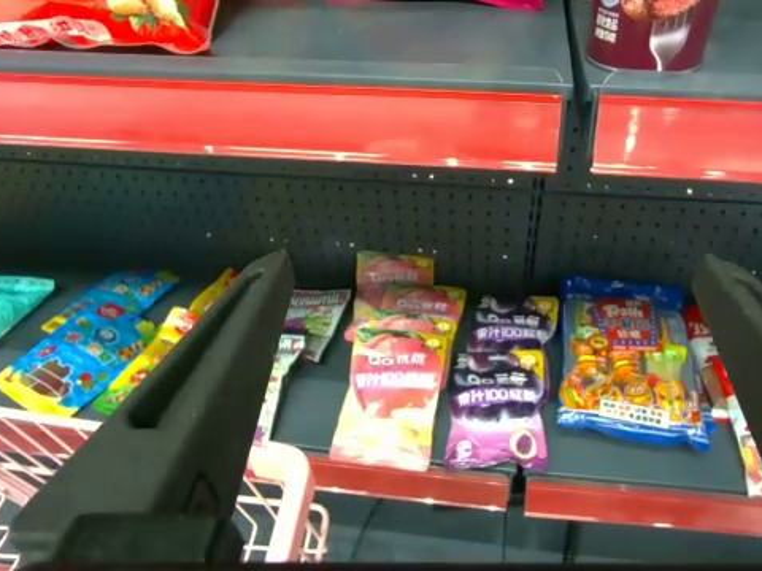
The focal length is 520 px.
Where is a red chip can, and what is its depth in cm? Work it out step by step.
Location: (651, 32)
Opposite edges: (591, 35), (708, 35)
Apparent span = 708 - 591 = 117 px
Physical span ≈ 6.1 cm
Distance = focal length · physical span / apparent span = 520 · 6.1 / 117 = 27.1 cm
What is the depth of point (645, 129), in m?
0.26
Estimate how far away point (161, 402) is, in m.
0.09
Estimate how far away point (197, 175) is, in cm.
69.1
